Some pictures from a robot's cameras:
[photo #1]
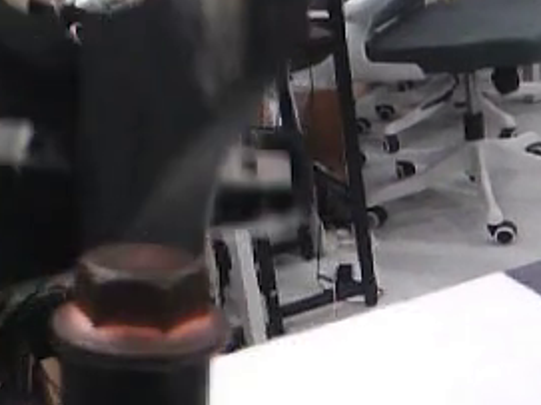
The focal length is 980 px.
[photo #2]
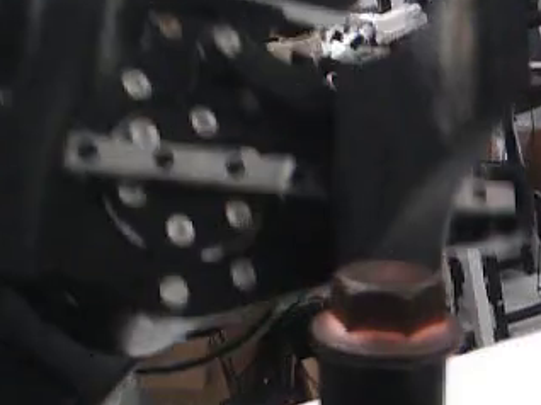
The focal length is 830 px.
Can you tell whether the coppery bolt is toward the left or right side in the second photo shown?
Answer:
right
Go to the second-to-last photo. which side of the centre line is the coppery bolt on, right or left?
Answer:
left
